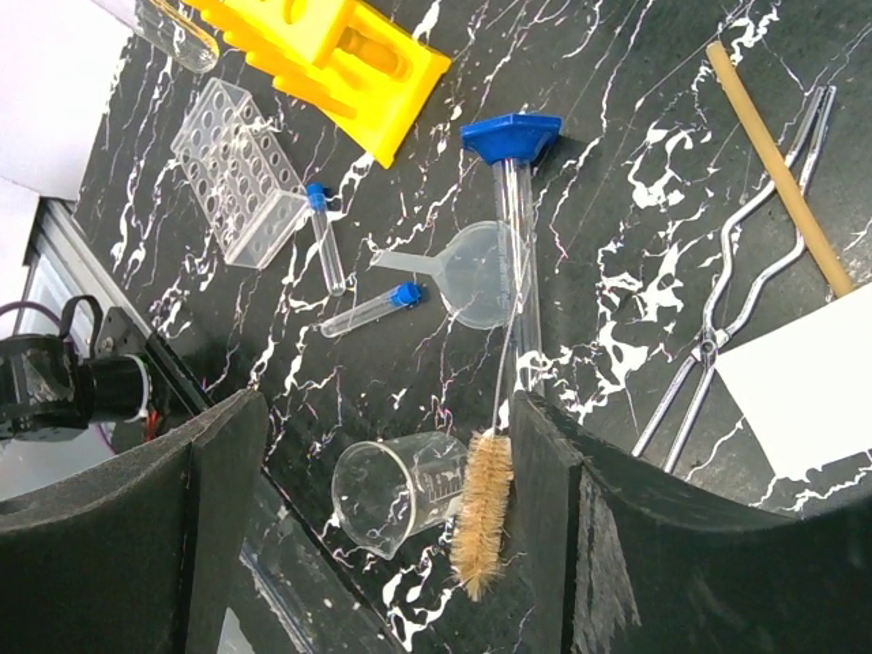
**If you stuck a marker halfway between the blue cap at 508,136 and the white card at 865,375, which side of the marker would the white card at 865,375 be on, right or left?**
right

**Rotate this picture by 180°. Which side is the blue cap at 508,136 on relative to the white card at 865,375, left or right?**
right

